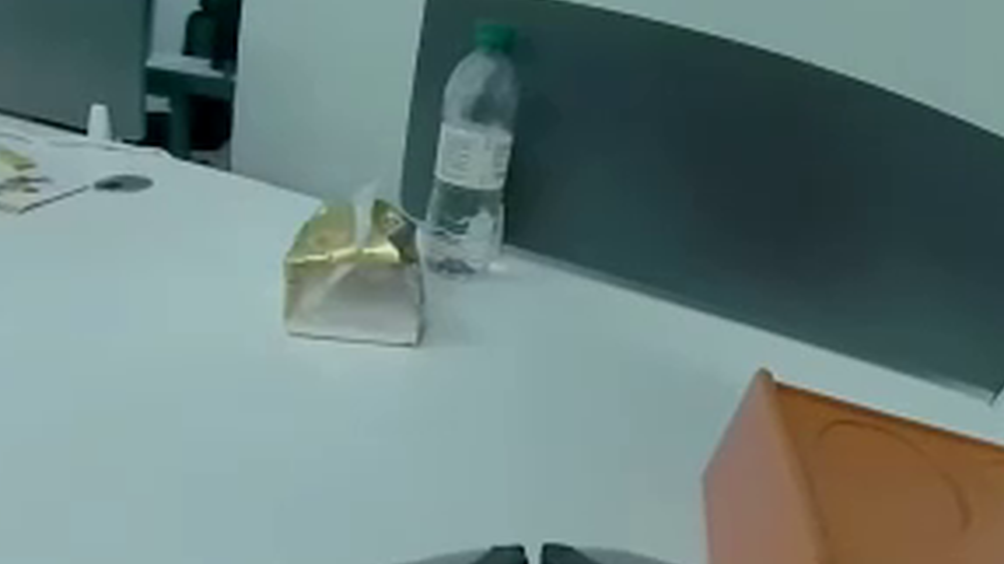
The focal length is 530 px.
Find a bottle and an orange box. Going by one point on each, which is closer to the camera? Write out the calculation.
Bottle: at (484, 85), depth ≈ 40.7 cm
Orange box: at (834, 502), depth ≈ 19.4 cm
Compare the depths: 19.4 < 40.7
Closer: orange box
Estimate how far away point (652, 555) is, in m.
0.240
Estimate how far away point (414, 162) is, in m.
0.520
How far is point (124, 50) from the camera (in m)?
0.562
